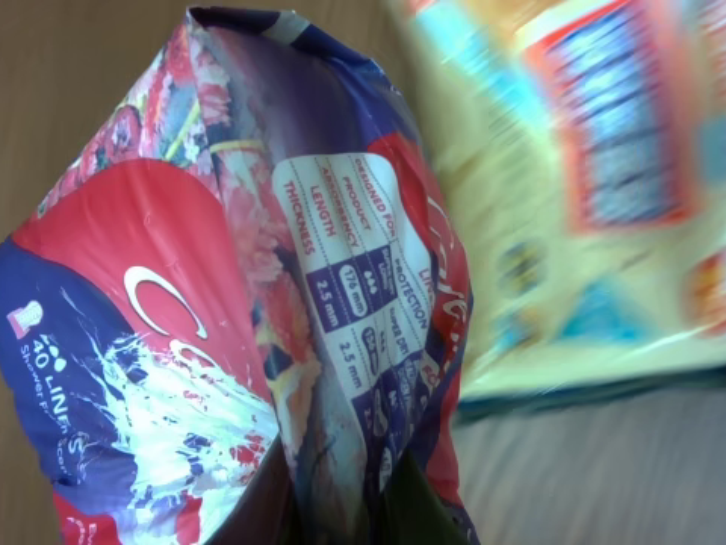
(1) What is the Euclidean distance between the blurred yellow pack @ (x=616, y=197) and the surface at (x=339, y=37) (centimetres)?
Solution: 14.9 cm
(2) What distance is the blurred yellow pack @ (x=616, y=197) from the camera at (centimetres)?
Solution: 19.2 cm
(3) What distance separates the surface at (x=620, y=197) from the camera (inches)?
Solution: 7.6 in
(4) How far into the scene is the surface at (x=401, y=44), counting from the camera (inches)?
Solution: 9.2 in
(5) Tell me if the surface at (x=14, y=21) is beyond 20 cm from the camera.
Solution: yes
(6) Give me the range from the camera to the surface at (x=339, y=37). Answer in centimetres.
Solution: 24.3 cm
